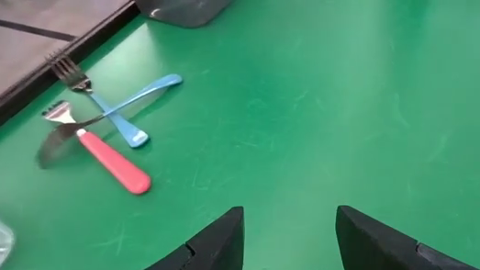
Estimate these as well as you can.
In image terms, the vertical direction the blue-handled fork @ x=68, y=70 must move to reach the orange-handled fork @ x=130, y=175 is down.
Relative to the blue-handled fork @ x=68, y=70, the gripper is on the right.
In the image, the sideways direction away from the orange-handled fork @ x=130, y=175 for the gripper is right.
